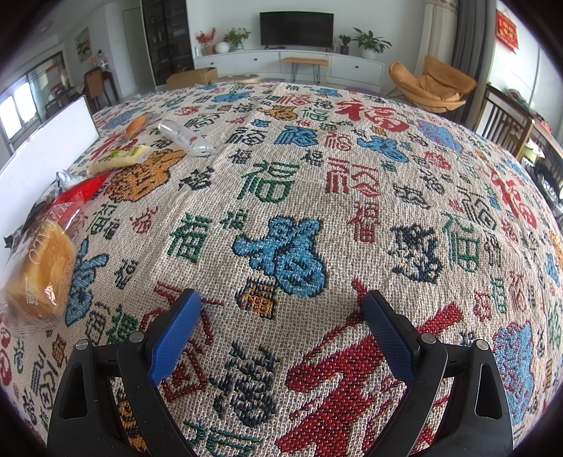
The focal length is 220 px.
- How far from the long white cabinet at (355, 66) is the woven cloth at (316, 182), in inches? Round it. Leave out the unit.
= 100
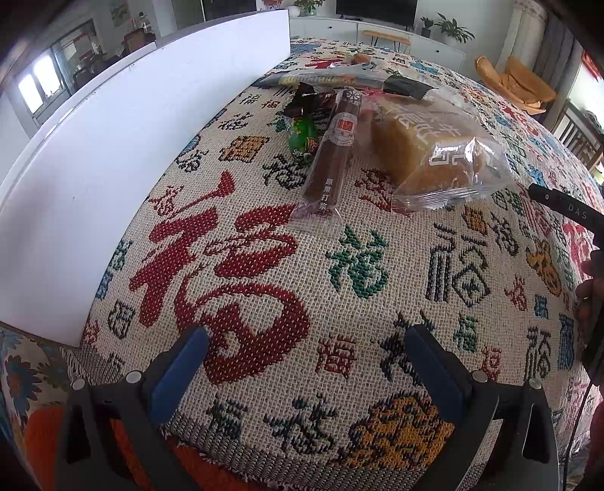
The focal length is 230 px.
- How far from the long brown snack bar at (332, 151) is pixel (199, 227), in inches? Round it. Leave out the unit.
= 4
